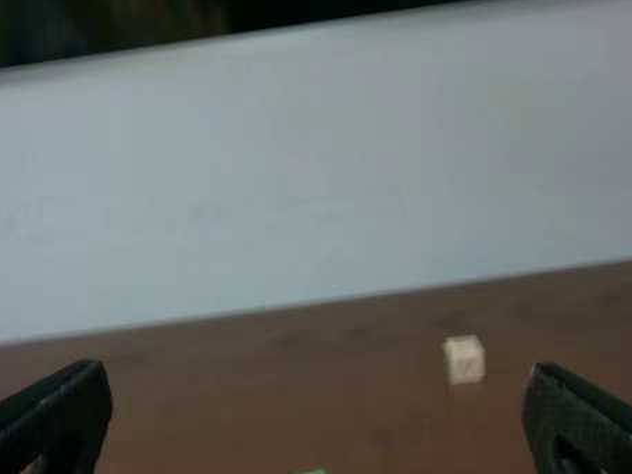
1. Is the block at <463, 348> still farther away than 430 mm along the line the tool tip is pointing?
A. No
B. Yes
A.
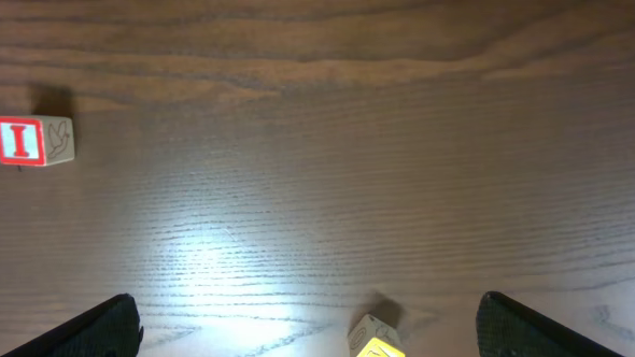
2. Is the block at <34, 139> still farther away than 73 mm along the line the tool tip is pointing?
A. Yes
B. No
A.
